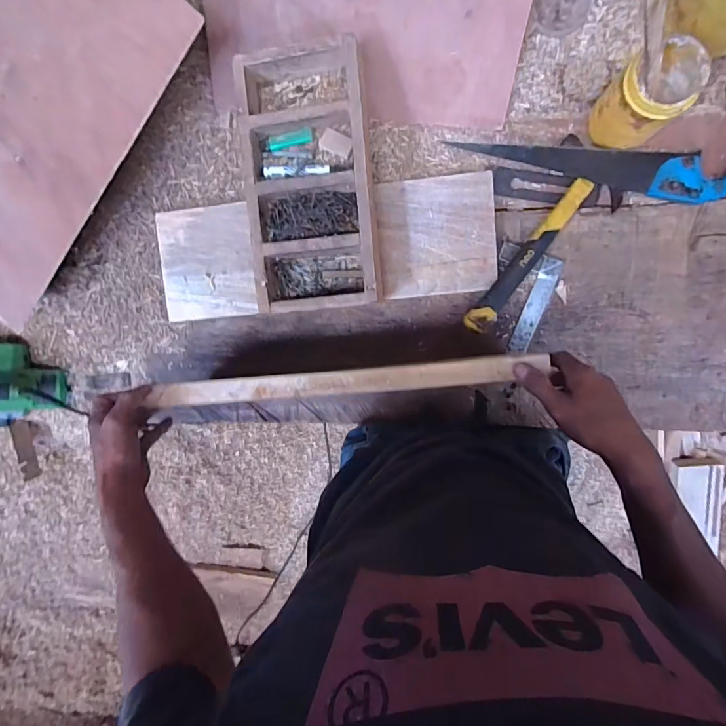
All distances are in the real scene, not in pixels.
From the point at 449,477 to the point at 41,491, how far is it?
1.100m

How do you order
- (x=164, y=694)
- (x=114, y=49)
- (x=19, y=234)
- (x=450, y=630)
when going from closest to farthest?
(x=450, y=630) < (x=164, y=694) < (x=114, y=49) < (x=19, y=234)

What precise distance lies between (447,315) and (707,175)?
0.450 metres

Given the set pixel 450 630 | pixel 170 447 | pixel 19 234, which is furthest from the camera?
pixel 170 447

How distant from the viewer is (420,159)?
70.8 cm

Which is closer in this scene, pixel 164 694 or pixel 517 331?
pixel 164 694

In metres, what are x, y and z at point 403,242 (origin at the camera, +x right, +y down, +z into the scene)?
(0.065, -0.192, 0.690)

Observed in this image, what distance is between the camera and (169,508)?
1263mm

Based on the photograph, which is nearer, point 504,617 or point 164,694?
point 504,617

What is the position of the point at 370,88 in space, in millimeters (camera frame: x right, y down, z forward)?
(12, -437, 687)

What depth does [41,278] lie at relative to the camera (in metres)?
0.670

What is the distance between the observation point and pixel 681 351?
69.0 centimetres

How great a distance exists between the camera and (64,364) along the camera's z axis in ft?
2.723

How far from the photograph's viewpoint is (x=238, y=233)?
2.361 ft

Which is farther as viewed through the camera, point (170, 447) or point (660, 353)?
point (170, 447)

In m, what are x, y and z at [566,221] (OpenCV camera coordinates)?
(0.311, -0.216, 0.659)

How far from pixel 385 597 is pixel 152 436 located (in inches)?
19.44

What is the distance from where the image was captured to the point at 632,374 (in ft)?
2.299

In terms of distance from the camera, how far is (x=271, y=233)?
66.1 cm

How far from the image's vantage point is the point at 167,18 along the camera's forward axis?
550mm

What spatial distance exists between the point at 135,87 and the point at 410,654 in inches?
27.78

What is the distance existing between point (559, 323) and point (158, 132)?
2.422 ft

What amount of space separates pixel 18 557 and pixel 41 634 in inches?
11.15
